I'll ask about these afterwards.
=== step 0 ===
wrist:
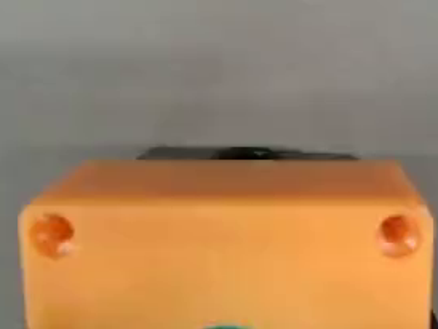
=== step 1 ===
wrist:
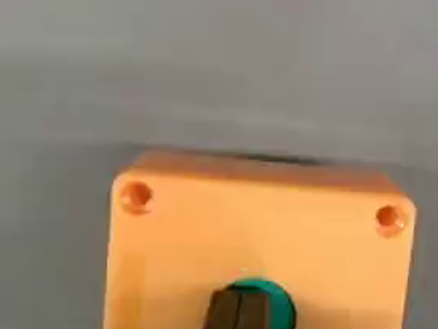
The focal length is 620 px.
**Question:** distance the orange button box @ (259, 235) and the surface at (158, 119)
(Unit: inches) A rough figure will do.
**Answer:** 3in

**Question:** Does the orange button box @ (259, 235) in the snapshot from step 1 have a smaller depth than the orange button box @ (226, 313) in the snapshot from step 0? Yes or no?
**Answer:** no

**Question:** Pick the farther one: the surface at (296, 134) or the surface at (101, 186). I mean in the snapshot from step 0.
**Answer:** the surface at (296, 134)

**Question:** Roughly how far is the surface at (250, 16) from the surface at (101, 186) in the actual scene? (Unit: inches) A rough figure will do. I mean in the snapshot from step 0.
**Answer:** 3in

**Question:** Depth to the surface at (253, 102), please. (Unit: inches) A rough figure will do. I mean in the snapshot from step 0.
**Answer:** 8in

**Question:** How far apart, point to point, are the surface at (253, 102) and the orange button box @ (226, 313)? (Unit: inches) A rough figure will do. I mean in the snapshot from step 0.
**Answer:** 3in

